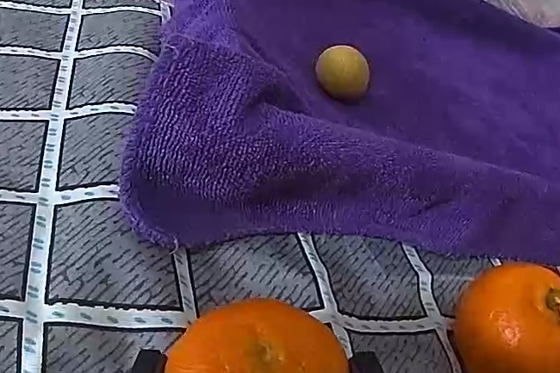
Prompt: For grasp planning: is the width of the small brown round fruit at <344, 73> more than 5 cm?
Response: No.

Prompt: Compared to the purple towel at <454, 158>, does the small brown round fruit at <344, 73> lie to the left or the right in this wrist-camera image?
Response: left

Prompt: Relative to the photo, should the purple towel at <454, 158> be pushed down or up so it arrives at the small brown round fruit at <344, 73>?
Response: up

